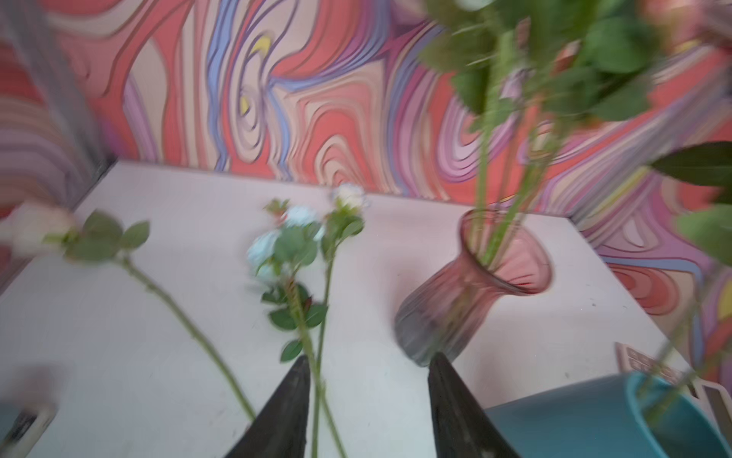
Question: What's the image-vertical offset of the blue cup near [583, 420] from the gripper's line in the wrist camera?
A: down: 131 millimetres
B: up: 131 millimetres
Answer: A: down: 131 millimetres

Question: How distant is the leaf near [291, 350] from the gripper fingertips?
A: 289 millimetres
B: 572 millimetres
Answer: A: 289 millimetres

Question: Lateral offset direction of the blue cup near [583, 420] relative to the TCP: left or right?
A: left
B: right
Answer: B: right

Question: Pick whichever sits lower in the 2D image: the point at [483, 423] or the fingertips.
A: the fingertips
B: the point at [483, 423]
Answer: B: the point at [483, 423]

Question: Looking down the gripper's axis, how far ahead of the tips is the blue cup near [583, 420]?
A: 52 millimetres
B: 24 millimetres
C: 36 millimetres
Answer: A: 52 millimetres

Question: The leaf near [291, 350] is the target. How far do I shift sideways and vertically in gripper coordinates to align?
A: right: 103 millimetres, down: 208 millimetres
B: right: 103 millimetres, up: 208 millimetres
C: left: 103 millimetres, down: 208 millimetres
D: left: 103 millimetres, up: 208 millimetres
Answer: C: left: 103 millimetres, down: 208 millimetres

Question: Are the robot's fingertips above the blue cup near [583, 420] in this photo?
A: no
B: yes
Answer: B: yes

